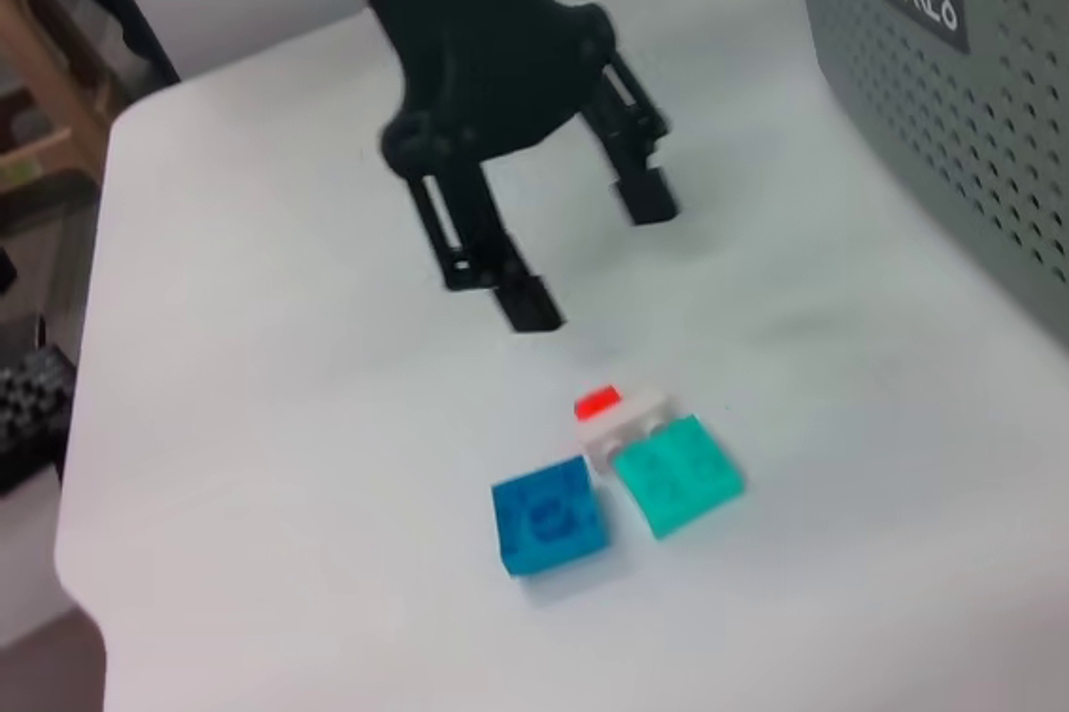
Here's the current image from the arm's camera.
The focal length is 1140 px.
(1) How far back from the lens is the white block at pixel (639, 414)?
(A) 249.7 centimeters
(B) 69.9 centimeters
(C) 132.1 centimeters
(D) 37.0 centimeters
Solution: D
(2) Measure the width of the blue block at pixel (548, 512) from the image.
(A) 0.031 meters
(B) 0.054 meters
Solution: A
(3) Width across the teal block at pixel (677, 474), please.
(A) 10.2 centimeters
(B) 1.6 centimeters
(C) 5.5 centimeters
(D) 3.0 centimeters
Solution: D
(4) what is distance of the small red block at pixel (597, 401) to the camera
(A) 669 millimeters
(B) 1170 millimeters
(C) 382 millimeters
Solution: C
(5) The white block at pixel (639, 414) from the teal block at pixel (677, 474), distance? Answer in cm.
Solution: 2.6 centimeters
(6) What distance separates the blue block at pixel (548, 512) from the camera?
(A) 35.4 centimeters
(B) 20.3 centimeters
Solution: A
